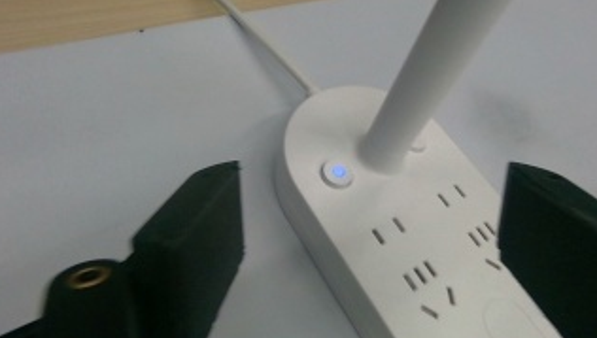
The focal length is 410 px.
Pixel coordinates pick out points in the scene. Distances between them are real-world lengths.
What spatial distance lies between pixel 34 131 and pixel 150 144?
55mm

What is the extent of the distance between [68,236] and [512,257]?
0.18 m

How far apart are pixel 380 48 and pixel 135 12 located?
0.19 metres

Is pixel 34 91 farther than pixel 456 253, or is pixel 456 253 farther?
pixel 34 91

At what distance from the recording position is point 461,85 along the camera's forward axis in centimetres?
30.6

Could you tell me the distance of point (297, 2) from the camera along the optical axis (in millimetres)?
355

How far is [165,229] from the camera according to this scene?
72 mm

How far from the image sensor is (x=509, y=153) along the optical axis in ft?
0.91

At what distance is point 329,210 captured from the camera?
0.19 m

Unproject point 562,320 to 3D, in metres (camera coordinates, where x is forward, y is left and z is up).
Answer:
(0.078, -0.053, -0.030)

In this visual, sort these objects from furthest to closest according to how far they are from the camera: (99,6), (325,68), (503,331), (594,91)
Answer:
1. (594,91)
2. (99,6)
3. (325,68)
4. (503,331)

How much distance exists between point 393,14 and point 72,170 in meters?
0.27

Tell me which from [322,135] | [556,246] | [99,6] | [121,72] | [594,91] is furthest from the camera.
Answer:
[594,91]

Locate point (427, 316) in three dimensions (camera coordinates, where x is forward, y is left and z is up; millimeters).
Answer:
(168, -54, -62)

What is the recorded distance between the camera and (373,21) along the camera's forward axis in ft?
1.08

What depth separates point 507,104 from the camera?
0.30 m

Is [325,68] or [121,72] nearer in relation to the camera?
[121,72]

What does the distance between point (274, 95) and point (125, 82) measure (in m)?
0.09

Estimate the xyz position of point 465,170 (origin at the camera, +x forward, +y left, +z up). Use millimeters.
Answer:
(217, -91, -1)

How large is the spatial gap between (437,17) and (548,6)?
1.199 ft

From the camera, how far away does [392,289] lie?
0.563ft

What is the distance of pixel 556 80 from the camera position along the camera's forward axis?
0.34 metres
